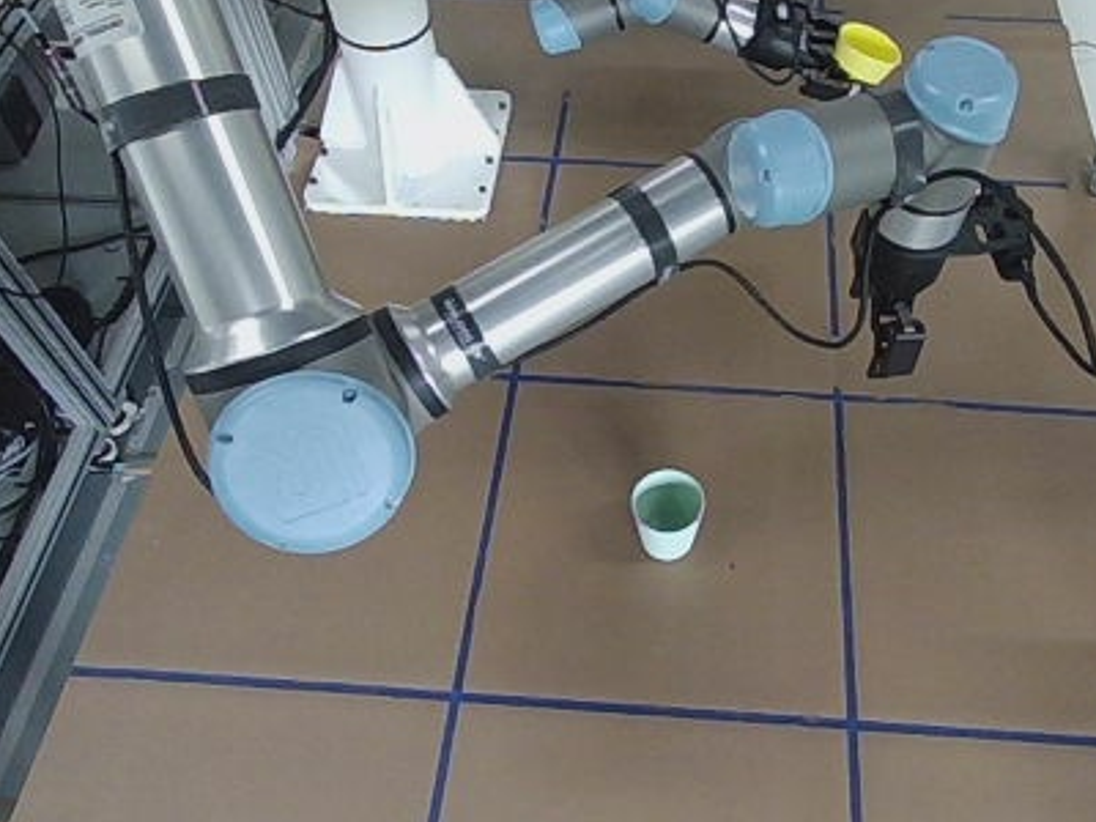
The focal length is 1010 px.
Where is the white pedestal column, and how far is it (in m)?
(398, 130), 1.369 m
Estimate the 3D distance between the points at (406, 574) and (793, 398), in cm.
49.8
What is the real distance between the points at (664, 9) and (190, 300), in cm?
78.4
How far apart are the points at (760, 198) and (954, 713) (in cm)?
59.8
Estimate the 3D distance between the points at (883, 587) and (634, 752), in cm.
32.0
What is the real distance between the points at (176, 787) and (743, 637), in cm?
57.4
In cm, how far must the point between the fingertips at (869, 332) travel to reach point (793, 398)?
28.2
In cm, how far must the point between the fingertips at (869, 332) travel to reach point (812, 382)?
29.7
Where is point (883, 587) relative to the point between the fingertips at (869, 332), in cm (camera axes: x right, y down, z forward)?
4.4, 26.4, 13.2
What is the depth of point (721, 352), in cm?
127.3
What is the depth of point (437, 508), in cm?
114.8
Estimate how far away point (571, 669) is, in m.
1.038
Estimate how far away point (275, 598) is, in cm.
108.5
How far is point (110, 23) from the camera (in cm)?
55.3
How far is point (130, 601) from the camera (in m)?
1.078
